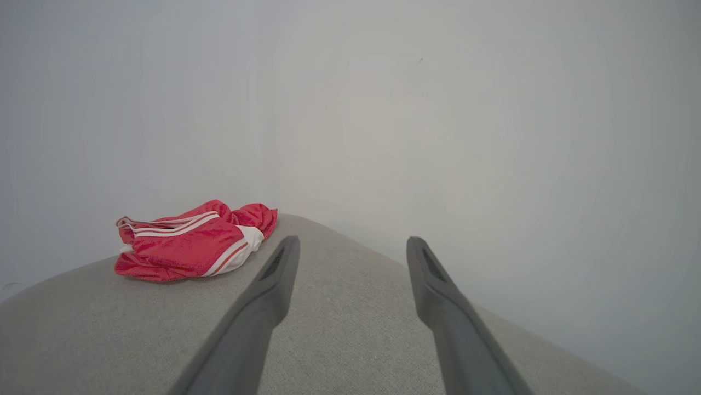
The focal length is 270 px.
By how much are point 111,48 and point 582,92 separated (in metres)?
0.963

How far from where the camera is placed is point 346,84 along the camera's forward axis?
1.984 ft

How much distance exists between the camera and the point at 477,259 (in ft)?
1.667

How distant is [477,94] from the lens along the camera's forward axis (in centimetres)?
44.8

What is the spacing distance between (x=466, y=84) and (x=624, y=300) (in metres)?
0.407

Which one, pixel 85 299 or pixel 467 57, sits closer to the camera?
pixel 85 299

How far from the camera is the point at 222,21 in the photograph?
75.4 centimetres

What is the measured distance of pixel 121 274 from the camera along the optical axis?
35.5cm

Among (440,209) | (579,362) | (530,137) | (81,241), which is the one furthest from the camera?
(81,241)

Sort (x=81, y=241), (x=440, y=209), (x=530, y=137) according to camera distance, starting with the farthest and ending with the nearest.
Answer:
1. (x=81, y=241)
2. (x=440, y=209)
3. (x=530, y=137)

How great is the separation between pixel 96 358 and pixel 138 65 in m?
0.702

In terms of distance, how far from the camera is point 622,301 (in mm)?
385

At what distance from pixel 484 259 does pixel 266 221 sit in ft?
1.333

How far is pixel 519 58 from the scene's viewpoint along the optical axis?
40.2 centimetres

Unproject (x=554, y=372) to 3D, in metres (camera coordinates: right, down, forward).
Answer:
(0.223, 0.190, 0.287)

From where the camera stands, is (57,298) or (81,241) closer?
(57,298)

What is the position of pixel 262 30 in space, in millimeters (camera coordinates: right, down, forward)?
(-241, -461, 742)

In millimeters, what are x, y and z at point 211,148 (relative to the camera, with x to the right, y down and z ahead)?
(-436, -154, 854)

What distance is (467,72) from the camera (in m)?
0.450

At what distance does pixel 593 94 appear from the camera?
35.9 centimetres

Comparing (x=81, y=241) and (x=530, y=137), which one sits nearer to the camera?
(x=530, y=137)

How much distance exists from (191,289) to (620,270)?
1.960ft

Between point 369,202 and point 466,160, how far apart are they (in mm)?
235
